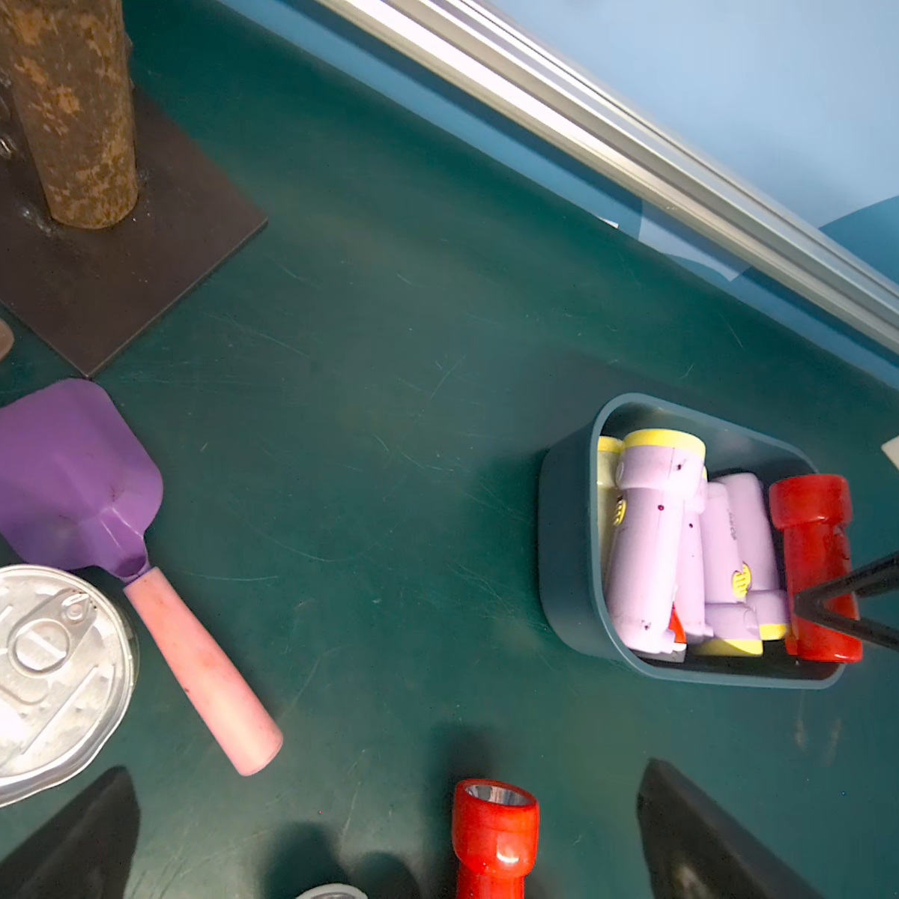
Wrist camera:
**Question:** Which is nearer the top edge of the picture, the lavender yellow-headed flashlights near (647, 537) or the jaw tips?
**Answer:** The lavender yellow-headed flashlights near (647, 537) is nearer the top of the picture than the jaw tips.

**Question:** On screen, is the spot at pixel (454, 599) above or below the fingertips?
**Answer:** The spot at pixel (454, 599) appears above the fingertips in the image.

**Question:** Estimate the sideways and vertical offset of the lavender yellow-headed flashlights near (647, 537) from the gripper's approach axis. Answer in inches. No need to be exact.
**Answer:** Shift 6 inches right and 3 inches down.

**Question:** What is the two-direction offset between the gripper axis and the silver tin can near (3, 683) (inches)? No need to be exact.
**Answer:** It's 5 inches left and 2 inches down.

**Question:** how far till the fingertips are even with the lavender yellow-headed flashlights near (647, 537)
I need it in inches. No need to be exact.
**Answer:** The lavender yellow-headed flashlights near (647, 537): 7 inches.

